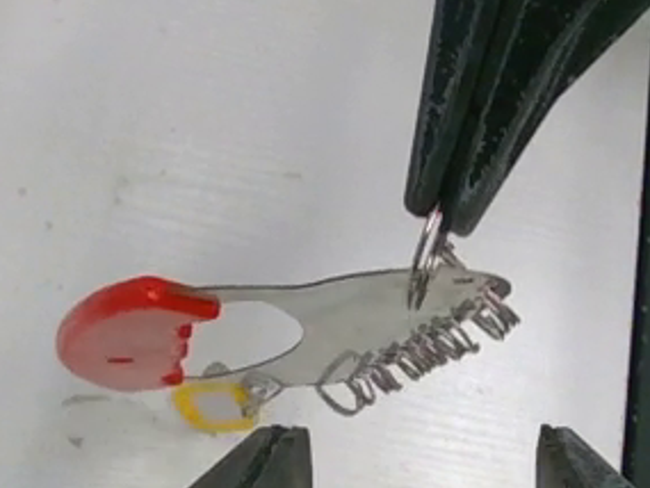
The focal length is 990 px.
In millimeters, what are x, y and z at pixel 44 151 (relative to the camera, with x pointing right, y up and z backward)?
(-111, 36, -413)

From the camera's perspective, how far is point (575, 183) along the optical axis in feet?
1.529

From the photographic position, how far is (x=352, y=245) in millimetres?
432

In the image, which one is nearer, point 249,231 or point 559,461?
point 559,461

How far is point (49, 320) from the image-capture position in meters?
0.395

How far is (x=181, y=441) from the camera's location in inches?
15.46

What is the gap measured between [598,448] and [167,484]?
0.622 feet

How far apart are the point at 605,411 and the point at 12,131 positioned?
279 millimetres

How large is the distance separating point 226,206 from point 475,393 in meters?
0.133

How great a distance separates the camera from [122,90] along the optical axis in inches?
16.86

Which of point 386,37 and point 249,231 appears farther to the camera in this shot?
point 386,37

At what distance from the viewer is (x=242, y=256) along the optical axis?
1.377ft

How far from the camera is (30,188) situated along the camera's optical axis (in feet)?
1.338

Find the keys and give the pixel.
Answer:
(363,331)

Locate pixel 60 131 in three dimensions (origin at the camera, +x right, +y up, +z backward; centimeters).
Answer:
(-10.5, 4.4, -41.7)

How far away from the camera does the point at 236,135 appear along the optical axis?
17.10 inches

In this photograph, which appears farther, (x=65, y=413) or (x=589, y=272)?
(x=589, y=272)

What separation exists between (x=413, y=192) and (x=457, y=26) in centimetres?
3.1
